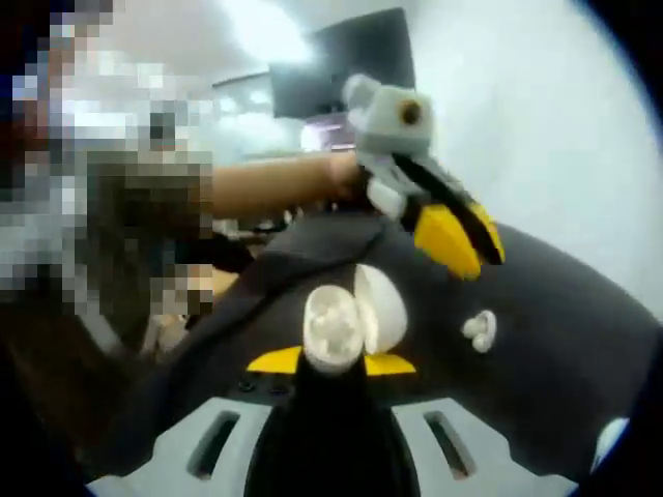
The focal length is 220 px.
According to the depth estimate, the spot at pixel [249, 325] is 14.6 centimetres from the camera.
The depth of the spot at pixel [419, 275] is 22.8 centimetres.
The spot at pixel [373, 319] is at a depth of 9.8 centimetres.
